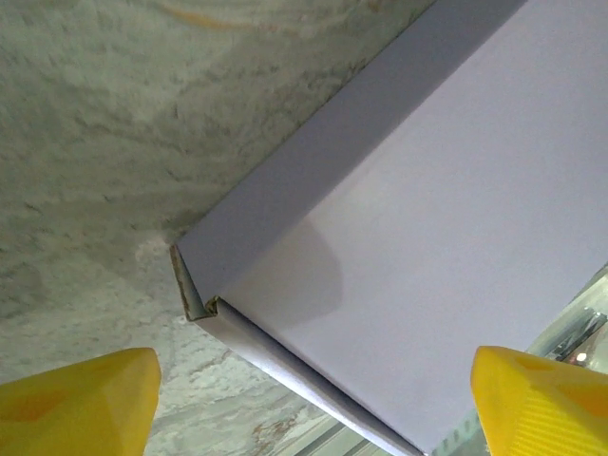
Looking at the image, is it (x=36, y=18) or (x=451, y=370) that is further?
(x=451, y=370)

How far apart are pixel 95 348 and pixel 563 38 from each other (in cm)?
16.9

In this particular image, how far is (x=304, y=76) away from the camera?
0.385 feet

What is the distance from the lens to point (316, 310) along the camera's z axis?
100 mm

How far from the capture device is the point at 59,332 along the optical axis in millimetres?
111

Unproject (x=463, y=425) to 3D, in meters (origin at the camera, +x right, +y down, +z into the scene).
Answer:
(0.113, 0.144, 0.270)

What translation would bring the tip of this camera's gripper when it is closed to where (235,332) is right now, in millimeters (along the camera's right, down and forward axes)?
(-19, -10, -3)

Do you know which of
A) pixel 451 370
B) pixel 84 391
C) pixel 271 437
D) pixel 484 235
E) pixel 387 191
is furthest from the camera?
pixel 271 437

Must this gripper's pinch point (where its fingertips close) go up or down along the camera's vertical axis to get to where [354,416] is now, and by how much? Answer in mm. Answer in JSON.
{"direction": "down", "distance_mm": 28}

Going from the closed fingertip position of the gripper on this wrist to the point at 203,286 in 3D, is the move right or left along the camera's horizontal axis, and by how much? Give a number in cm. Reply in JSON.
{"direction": "left", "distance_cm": 2.7}

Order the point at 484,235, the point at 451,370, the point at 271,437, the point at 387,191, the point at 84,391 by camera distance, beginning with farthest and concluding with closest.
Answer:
1. the point at 271,437
2. the point at 451,370
3. the point at 484,235
4. the point at 387,191
5. the point at 84,391

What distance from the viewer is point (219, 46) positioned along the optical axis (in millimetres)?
103

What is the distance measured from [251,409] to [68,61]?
0.144 m

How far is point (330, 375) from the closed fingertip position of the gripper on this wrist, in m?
0.023

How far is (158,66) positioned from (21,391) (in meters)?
0.080

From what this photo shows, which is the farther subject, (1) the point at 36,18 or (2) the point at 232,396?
(2) the point at 232,396

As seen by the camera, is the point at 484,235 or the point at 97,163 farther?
the point at 484,235

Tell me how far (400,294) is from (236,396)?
3.43 inches

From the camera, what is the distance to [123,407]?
7.8cm

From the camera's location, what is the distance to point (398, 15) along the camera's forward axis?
4.91 inches

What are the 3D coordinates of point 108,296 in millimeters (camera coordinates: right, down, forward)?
(-62, 21, 114)

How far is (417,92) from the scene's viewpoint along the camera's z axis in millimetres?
96

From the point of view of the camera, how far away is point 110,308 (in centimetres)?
11.6

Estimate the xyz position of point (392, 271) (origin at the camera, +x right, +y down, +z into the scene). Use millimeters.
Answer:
(24, 12, 108)

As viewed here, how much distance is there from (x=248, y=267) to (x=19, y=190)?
0.062m

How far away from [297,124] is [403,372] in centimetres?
9.3

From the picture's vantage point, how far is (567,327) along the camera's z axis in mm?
292
